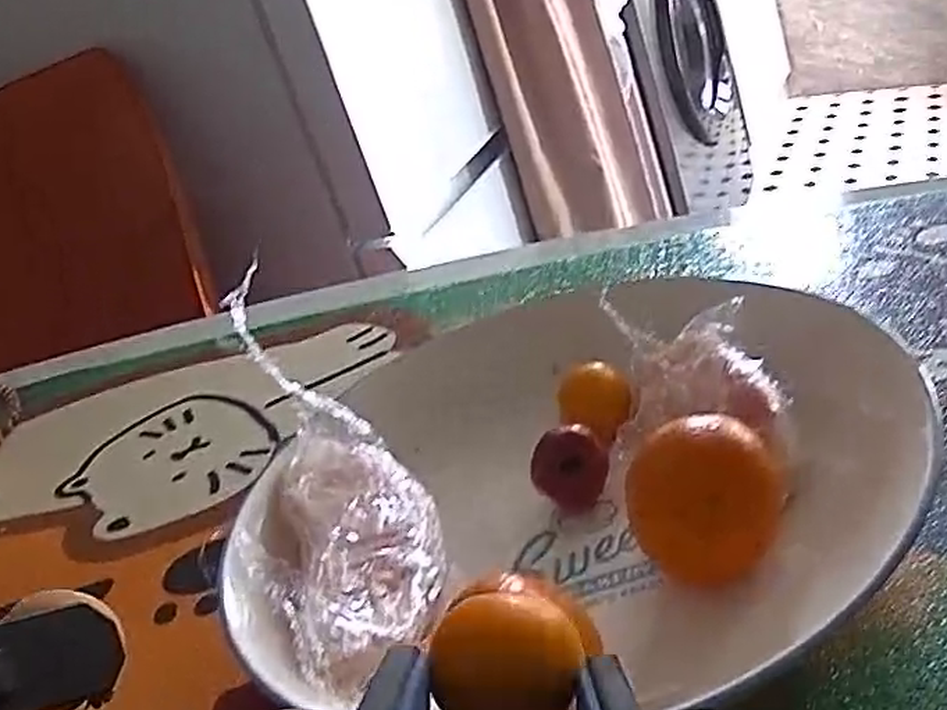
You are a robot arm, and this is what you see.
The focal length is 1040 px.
Input: If I poke the fruit at (707,491) on its right side, will it slide toward the centre of the photo?
Output: Yes.
Input: For the fruit at (707,491) to come late in a sideways sweep across the picture, which side should the sweep start on, left or right?
Output: Left.
